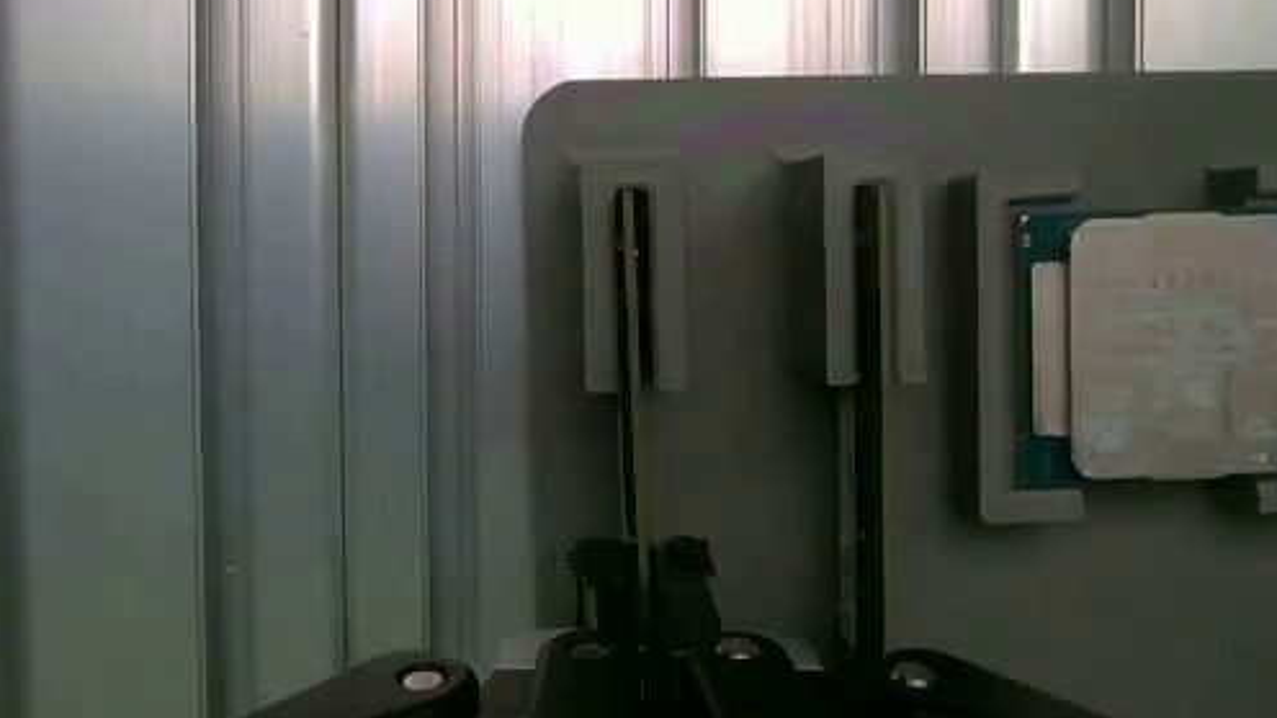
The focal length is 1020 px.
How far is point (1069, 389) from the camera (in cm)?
16.2
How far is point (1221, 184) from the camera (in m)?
0.172
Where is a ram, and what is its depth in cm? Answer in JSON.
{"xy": [634, 400], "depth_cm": 15.0}
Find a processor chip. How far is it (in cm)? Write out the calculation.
Location: (1180, 348)
Edge pixels: (1189, 214), (1189, 479)
Apparent size = 479 - 214 = 265 px
Real size ~ 4.3 cm
Distance = focal length * real size / apparent size = 1020 * 4.3 / 265 = 16.6 cm
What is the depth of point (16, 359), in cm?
17.5
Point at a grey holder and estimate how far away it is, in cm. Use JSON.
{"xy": [753, 145], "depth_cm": 17.3}
